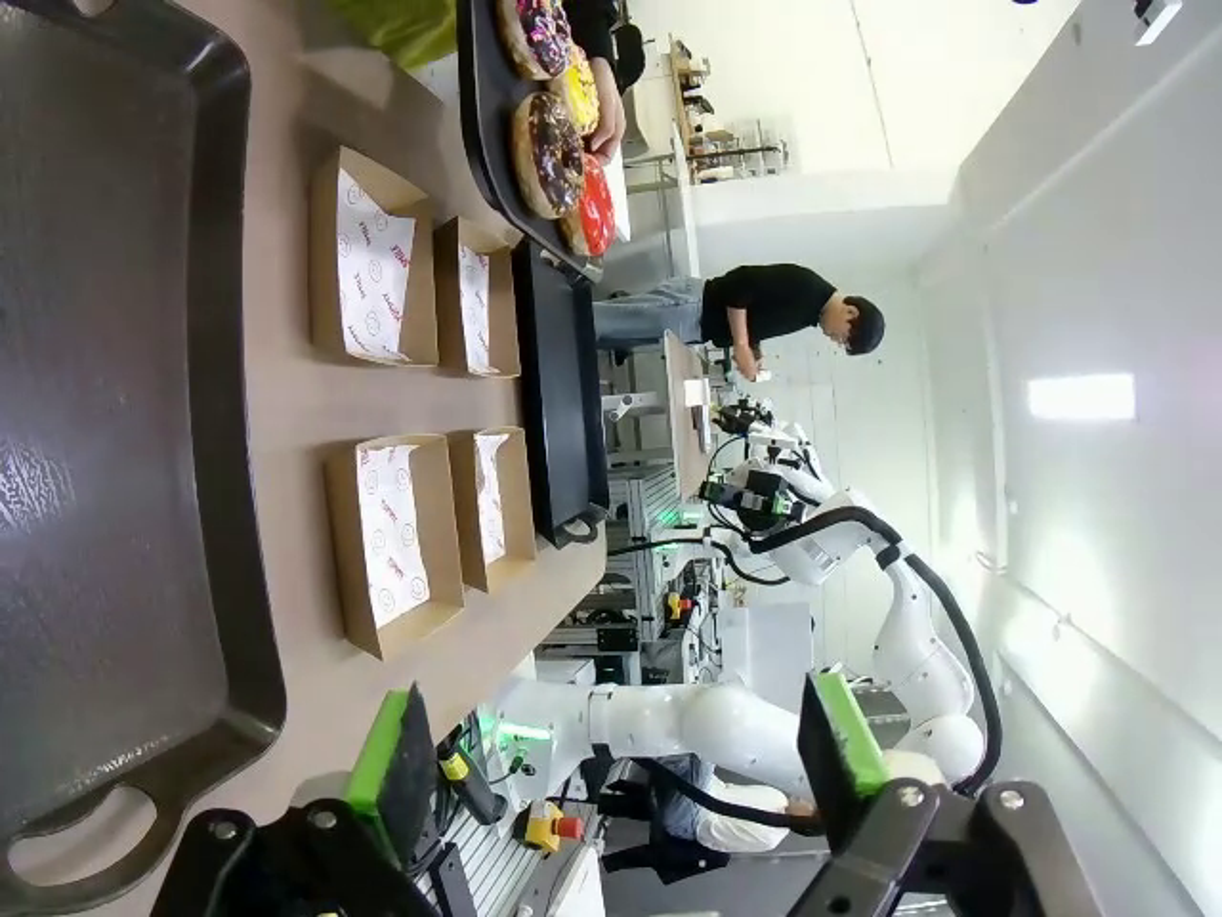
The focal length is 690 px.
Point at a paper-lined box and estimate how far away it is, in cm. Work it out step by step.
Pixel: (503, 497)
Edges: (486, 431), (501, 587)
Apparent span = √((501 - 486)² + (587 - 431)²) = 157 px
Actual span ≈ 15.2 cm
Depth = focal length · actual span / apparent span = 690 · 15.2 / 157 = 66.8 cm
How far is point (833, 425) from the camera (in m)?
4.474
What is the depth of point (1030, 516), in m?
3.032
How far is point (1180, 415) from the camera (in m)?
1.799
